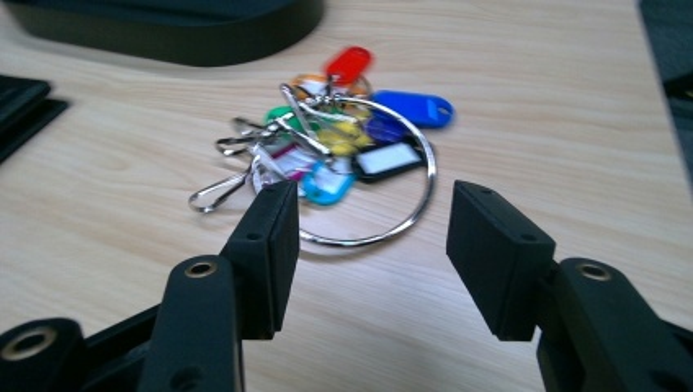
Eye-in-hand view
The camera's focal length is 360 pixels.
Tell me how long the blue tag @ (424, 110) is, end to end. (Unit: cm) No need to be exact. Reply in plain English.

It measures roughly 4 cm.

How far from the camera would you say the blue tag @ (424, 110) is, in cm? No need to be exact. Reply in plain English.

The blue tag @ (424, 110) sits about 20 cm away.

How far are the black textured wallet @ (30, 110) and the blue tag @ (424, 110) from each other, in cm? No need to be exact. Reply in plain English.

That's roughly 24 cm.

